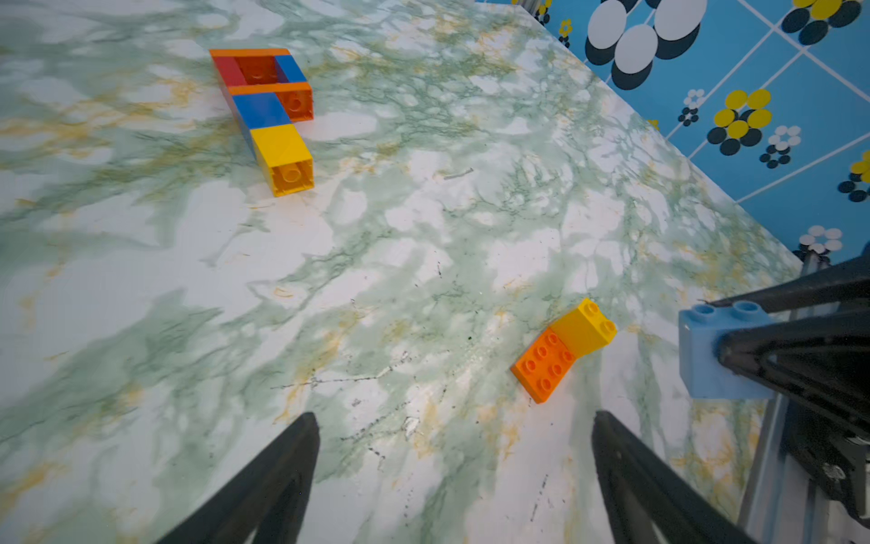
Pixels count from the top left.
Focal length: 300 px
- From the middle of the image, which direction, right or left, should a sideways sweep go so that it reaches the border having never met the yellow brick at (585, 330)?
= left
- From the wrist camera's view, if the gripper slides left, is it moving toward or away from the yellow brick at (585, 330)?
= away from
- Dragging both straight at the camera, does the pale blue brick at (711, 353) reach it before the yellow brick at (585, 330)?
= yes
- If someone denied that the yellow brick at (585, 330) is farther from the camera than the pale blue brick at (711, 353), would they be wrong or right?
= wrong
